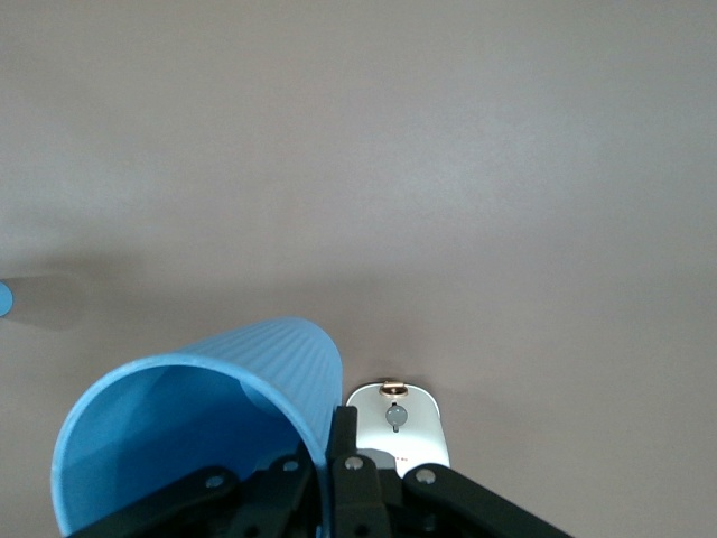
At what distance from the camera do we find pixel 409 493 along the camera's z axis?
0.352 feet

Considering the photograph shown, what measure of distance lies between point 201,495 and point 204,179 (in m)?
0.571

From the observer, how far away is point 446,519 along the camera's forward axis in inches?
3.84

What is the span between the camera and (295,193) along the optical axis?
1.990 ft

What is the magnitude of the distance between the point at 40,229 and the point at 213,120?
1.016 feet

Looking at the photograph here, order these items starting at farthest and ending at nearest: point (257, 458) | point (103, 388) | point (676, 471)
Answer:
point (676, 471), point (257, 458), point (103, 388)

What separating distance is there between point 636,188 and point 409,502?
0.612 meters

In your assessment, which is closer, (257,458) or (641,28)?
(257,458)

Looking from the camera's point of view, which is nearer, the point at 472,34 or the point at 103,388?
the point at 103,388

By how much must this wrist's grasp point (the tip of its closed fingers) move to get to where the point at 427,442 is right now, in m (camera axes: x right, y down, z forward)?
(0.084, 0.130, 0.316)

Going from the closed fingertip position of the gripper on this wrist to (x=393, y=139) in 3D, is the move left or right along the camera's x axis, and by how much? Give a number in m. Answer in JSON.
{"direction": "right", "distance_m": 0.055}

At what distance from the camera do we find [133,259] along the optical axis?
24.97 inches

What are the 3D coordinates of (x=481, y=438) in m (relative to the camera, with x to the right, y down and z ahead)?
(0.177, 0.248, 0.636)

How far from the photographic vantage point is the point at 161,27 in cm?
58.8

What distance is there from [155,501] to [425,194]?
537 mm

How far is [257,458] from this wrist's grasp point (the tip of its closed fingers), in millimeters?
57

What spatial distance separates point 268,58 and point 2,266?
50.5cm

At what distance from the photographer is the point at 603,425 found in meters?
0.622

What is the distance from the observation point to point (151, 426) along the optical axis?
0.162 m

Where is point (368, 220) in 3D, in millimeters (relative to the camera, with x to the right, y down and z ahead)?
(9, -70, 605)

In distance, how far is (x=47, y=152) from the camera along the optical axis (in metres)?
0.621

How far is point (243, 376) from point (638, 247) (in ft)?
2.040

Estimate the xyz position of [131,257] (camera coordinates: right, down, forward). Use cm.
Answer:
(-33.8, -2.0, 63.4)

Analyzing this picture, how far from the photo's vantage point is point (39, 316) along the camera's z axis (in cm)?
65.6

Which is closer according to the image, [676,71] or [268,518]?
[268,518]

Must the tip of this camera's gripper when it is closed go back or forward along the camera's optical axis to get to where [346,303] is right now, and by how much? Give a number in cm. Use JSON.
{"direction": "forward", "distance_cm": 45.8}

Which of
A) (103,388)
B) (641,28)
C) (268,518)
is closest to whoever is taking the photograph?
(268,518)
